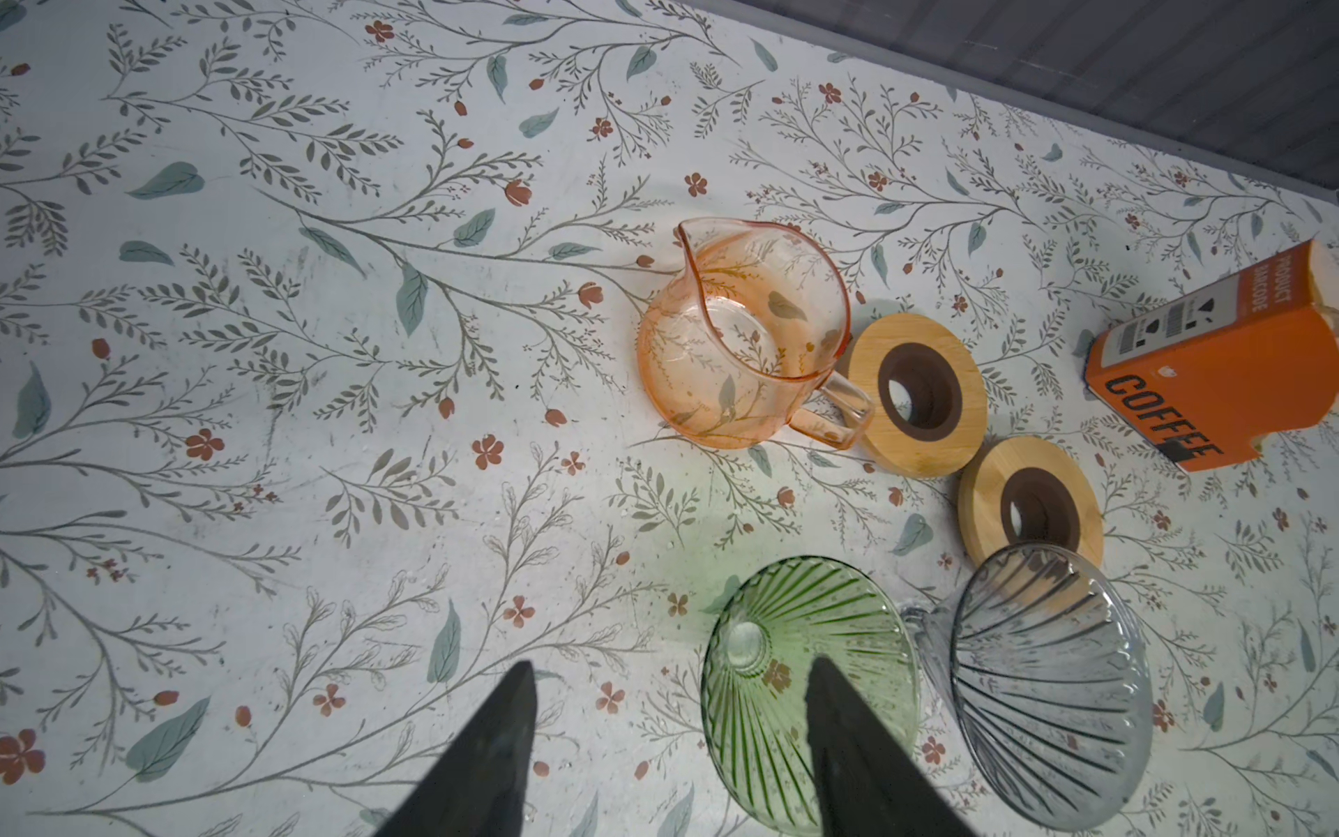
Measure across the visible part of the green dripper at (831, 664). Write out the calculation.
Physical size ≈ 9.6 cm
Endpoints: (715, 768), (894, 609)
Apparent size = √((894 - 715)² + (768 - 609)²) = 239 px
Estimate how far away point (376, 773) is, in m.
0.213
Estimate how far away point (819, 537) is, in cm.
28.7
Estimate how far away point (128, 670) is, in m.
0.201
